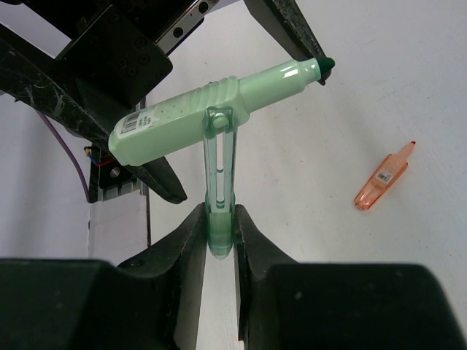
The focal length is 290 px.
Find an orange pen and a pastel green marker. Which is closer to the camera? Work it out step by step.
Orange pen: at (395, 164), depth ≈ 35.7 cm
Pastel green marker: at (151, 133), depth ≈ 9.3 cm
Comparison: 9.3 < 35.7
Closer to the camera: pastel green marker
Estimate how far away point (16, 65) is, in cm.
11.4
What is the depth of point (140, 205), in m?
0.457
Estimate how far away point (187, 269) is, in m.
0.076
